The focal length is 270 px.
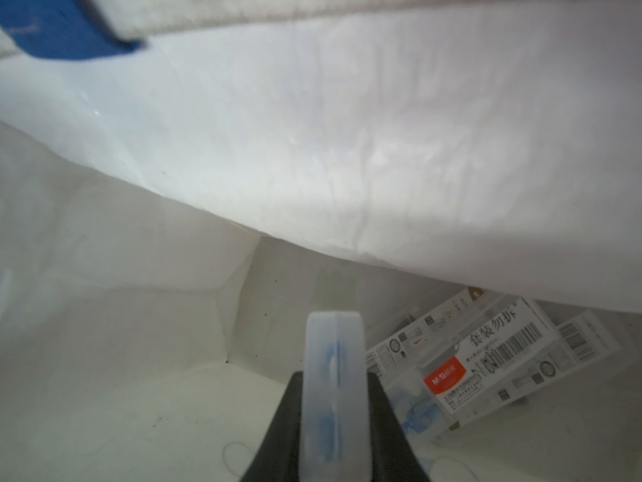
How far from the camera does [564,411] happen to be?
0.16 meters

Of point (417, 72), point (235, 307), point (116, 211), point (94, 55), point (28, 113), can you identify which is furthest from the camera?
point (235, 307)

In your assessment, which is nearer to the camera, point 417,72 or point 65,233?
point 417,72

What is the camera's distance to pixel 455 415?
173 millimetres

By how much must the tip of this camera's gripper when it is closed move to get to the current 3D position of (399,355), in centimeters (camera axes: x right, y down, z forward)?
(5.0, 2.6, 9.3)

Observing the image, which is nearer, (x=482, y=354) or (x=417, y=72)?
(x=417, y=72)

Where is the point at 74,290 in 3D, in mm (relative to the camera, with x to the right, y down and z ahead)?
(-120, 22, 138)

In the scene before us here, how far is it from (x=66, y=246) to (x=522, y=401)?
27.1 cm

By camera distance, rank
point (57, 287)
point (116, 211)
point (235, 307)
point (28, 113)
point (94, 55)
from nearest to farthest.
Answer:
point (94, 55), point (28, 113), point (57, 287), point (116, 211), point (235, 307)

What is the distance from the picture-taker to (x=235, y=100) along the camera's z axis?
0.06 m

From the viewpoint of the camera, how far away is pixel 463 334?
17.2 centimetres

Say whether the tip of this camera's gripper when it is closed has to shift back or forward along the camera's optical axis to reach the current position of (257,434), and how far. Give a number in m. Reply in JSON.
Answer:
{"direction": "forward", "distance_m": 0.068}

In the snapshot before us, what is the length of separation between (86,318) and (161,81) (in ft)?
0.44

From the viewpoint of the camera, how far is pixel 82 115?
0.308 feet

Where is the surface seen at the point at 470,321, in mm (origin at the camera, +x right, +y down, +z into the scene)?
(99, 49, 173)

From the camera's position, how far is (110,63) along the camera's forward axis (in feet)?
0.23

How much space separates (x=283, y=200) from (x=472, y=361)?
0.16 metres

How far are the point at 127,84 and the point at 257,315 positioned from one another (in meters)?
0.21

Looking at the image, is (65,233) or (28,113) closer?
(28,113)

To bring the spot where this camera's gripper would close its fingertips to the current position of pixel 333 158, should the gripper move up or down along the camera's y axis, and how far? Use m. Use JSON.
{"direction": "up", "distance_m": 0.066}

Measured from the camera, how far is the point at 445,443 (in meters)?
0.18

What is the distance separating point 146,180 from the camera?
0.12 metres

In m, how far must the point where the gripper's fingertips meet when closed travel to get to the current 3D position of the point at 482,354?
0.12

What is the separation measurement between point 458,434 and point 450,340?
61 millimetres

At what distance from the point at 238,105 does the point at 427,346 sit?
0.18 m

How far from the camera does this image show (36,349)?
131 mm

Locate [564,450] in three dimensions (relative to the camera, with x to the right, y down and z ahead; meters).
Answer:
(0.153, 0.123, 0.163)
